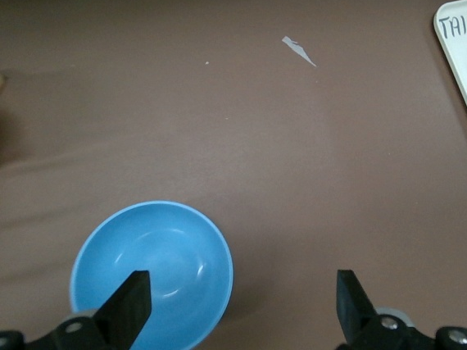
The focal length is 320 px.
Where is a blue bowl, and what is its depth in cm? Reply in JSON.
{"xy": [165, 238], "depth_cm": 31.1}
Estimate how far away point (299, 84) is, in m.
0.391
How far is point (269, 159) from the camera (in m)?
0.366
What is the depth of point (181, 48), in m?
0.370
